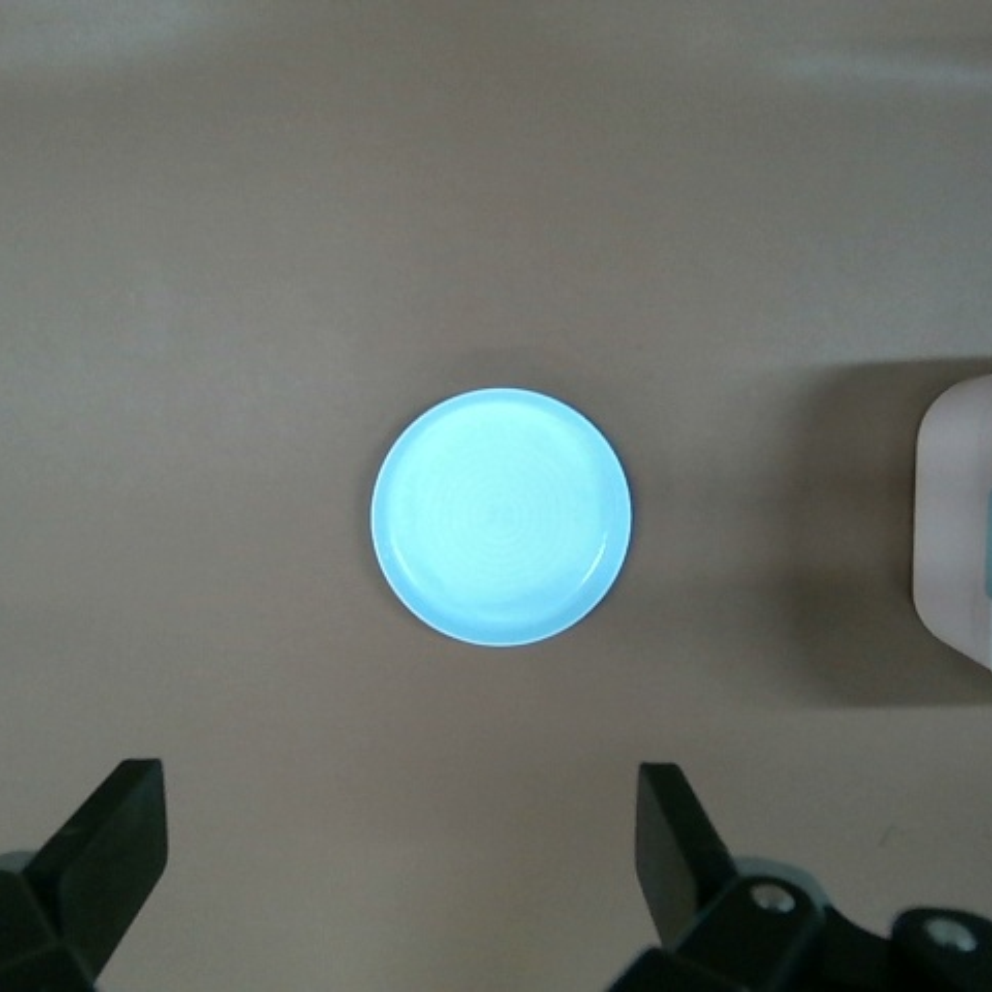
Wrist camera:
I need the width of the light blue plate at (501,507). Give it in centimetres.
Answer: Roughly 18.6 cm.
